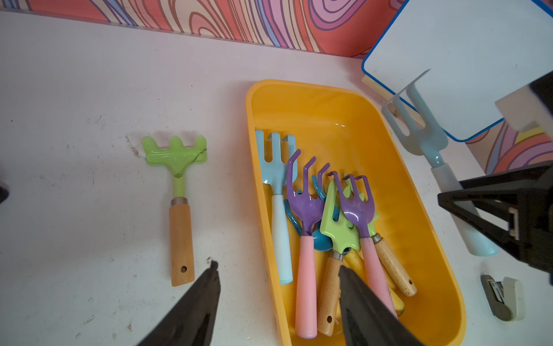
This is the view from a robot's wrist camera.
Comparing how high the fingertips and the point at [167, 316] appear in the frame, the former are higher.
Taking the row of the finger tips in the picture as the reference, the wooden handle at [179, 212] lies above it.
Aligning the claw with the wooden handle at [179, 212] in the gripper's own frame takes 11.3cm to the left and 5.3cm down.
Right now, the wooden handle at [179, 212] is 17.1cm from the gripper tips.
